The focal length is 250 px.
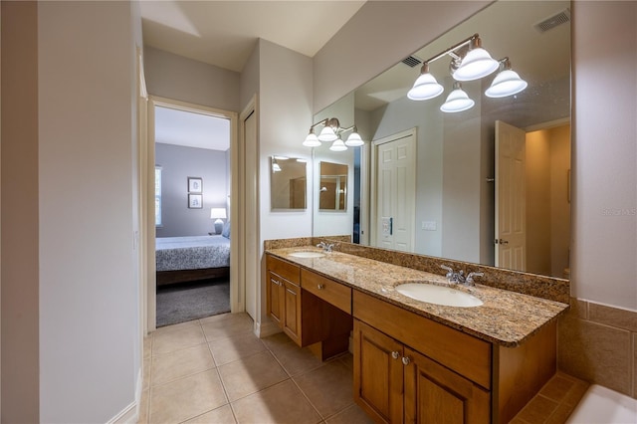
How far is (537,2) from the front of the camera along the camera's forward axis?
3.59 feet

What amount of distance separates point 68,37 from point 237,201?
1902 mm

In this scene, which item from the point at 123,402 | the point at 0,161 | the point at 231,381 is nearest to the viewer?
the point at 0,161

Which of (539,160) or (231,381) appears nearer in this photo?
(539,160)

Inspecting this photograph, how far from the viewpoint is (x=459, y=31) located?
1.36 meters

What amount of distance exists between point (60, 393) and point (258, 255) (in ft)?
4.77

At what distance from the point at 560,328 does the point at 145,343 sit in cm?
296

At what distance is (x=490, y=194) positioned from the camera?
1.37 m

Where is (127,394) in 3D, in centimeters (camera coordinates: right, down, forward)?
(-107, 103, 138)

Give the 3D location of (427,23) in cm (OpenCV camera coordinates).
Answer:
(67, -116, 151)

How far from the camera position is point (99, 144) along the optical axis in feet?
4.15

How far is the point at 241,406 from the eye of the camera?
1.53 m

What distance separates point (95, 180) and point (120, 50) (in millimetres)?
739

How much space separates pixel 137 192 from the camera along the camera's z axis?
5.78 ft

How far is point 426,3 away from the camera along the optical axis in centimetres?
151

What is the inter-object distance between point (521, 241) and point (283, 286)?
163 cm

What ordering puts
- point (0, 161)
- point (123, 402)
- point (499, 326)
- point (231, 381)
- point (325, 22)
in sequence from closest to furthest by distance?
point (499, 326) < point (0, 161) < point (123, 402) < point (231, 381) < point (325, 22)

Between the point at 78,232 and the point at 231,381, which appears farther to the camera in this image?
the point at 231,381

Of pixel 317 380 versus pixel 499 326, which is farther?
pixel 317 380

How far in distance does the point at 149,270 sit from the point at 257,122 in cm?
183

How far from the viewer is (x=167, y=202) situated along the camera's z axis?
5.96 m

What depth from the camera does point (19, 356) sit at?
1.06 meters

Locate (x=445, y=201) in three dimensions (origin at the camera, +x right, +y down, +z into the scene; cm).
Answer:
(82, -7, 158)
